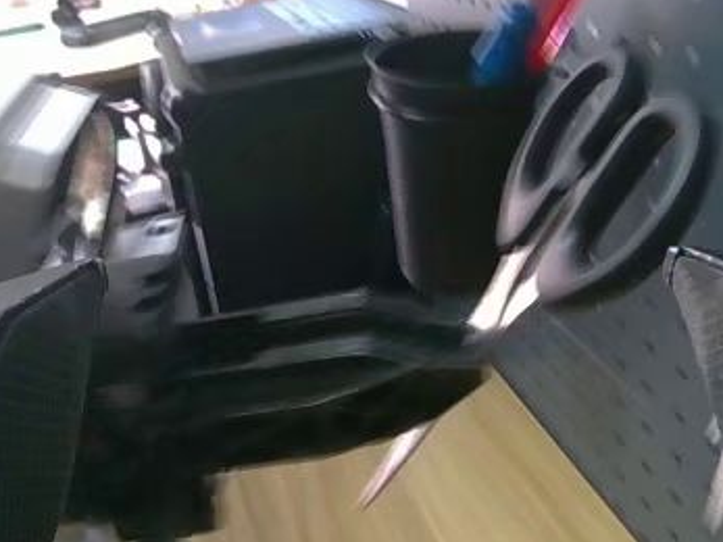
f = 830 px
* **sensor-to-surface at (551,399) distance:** 53 cm
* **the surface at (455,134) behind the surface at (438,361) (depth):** 17 cm
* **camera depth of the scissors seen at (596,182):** 20 cm
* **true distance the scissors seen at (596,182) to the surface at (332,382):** 8 cm
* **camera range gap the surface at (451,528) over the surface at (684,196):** 31 cm
